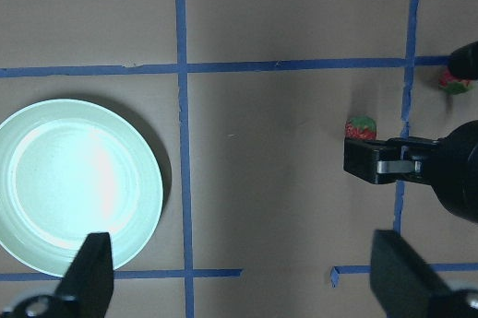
Question: 18 inches forward along the gripper axis — would that still leave it short of the plate seen at 67,170?
Answer: no

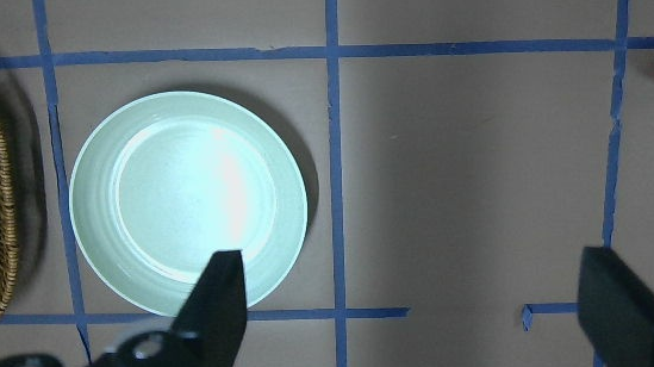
Question: 22 inches forward along the gripper axis — would that still leave it short of the plate seen at 182,176?
Answer: no

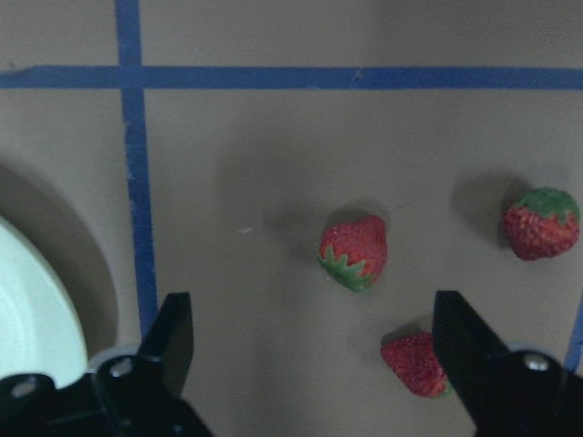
Question: 1 inch forward along the gripper axis — would that still leave it short of the plate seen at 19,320?
Answer: yes

